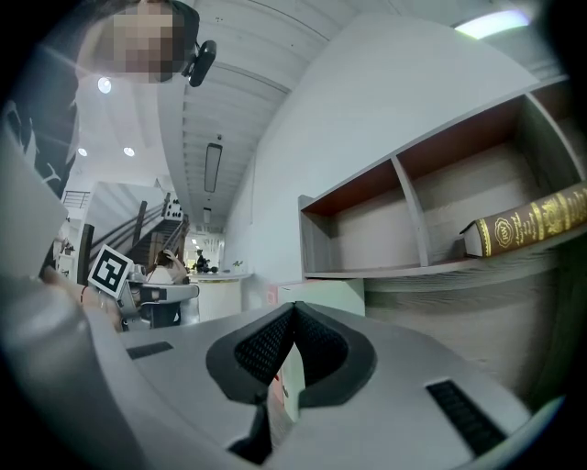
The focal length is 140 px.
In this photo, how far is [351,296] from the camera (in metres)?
0.304

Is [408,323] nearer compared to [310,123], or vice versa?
[408,323]

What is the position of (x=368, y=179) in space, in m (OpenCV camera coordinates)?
(0.168, -0.127, 0.285)

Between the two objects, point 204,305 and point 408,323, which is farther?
point 204,305

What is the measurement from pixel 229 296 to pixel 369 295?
79.8cm

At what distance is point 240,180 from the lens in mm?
2598

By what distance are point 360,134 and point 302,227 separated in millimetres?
405

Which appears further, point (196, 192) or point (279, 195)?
point (196, 192)

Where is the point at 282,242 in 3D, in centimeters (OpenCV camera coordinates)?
(-7.7, 4.8, 83.3)

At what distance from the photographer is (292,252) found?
729 mm

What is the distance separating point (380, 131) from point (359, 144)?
84 millimetres

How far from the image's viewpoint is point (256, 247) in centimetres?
124.5

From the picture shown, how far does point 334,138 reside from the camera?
526 millimetres

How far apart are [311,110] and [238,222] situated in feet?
6.303

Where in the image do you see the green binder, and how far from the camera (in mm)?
(320, 296), 258 mm

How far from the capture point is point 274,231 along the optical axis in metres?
0.940

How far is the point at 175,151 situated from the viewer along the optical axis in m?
1.497

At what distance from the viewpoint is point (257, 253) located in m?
1.200
